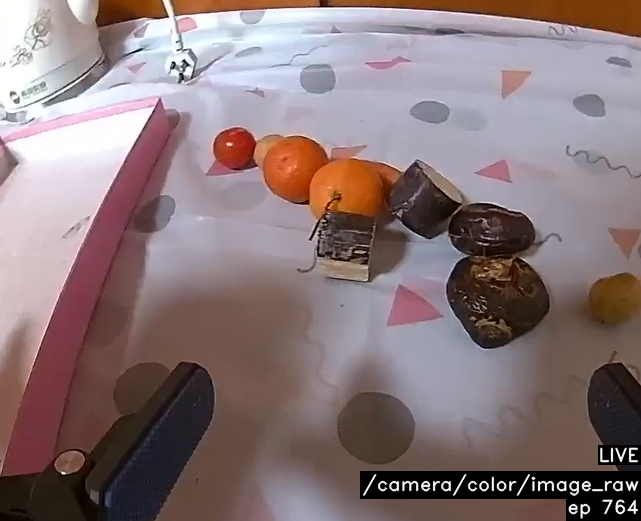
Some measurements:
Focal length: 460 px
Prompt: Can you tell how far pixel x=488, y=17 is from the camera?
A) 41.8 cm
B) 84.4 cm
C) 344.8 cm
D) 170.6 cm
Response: A) 41.8 cm

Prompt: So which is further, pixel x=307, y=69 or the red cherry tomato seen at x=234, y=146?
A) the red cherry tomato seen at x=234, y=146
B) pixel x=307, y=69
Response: B) pixel x=307, y=69

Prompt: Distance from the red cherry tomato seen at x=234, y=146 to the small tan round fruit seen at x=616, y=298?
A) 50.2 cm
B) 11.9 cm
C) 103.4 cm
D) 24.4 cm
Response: D) 24.4 cm

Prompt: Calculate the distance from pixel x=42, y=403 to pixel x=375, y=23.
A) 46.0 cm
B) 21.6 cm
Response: A) 46.0 cm

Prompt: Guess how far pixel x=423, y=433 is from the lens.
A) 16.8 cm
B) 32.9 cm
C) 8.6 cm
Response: A) 16.8 cm

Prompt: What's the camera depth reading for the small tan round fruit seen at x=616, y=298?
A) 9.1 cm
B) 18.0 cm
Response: B) 18.0 cm

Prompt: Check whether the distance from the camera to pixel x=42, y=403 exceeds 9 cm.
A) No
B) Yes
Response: B) Yes

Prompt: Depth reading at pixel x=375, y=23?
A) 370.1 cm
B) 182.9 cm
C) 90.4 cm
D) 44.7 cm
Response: D) 44.7 cm

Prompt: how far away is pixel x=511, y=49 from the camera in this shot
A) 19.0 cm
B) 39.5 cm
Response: B) 39.5 cm

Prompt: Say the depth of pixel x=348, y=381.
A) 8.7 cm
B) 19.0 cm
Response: B) 19.0 cm

